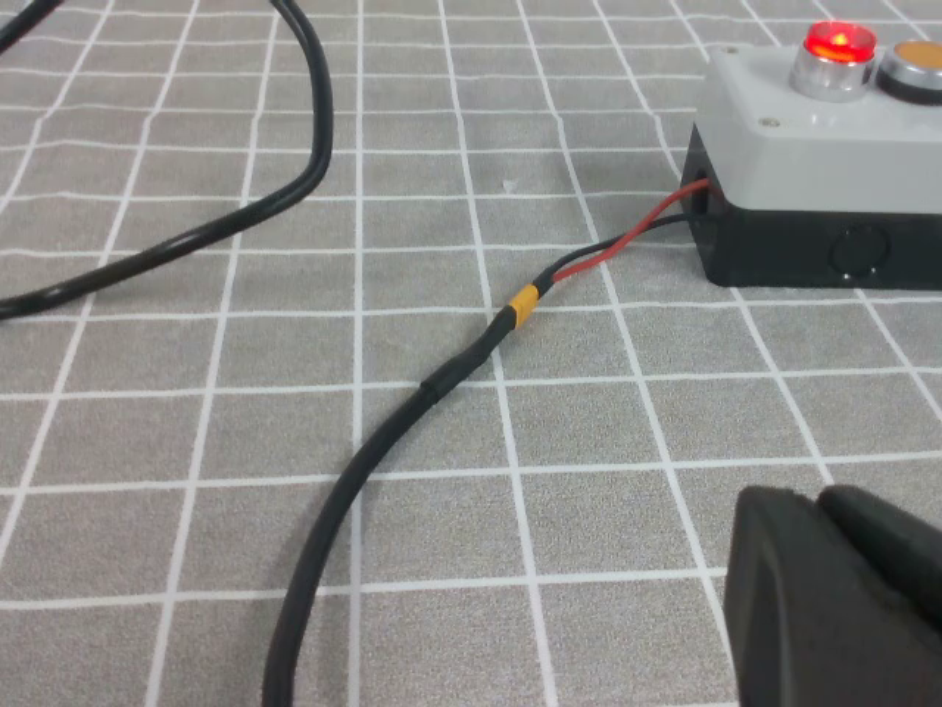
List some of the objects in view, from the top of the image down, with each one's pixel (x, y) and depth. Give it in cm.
- black cable: [248, 217], 30.3 cm
- black cable: [293, 617], 22.7 cm

